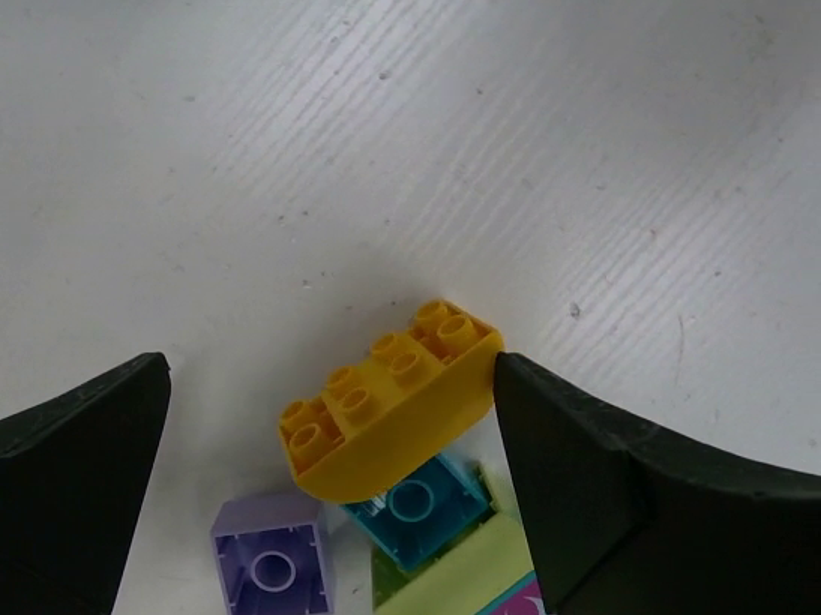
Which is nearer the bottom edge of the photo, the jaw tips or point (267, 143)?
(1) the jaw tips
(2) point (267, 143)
1
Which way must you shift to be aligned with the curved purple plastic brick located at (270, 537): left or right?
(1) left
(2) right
1
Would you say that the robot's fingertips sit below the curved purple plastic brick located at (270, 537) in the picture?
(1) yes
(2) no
2
